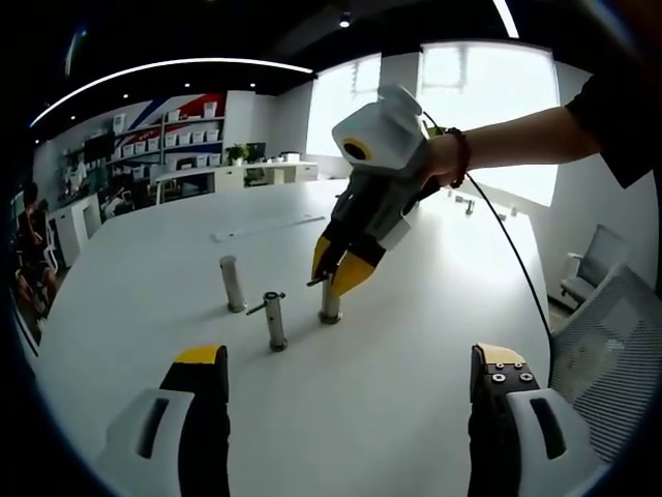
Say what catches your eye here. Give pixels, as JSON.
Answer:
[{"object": "dark ceiling", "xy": [207, 30]}]

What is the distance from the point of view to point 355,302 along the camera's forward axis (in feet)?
0.89

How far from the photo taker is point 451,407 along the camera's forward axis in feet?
0.46

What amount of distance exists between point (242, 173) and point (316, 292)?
281.6 centimetres

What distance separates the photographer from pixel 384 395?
15.6 cm

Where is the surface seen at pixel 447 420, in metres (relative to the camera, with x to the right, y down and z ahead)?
(0.085, 0.139, 0.127)

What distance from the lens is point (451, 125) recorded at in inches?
80.76

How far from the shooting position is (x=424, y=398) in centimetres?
15.1

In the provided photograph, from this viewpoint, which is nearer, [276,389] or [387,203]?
[276,389]

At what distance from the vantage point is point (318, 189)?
977 millimetres

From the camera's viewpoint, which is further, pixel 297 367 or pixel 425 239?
pixel 425 239

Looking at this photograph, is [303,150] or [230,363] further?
[303,150]

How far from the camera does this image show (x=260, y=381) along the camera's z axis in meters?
0.15

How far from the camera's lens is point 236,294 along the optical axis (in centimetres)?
22.3

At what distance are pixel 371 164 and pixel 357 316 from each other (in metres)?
0.17

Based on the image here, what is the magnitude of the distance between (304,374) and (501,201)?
8.182 feet

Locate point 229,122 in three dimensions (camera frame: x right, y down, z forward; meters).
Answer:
(-2.751, -3.078, 3.987)

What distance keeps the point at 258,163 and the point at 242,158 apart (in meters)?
0.35
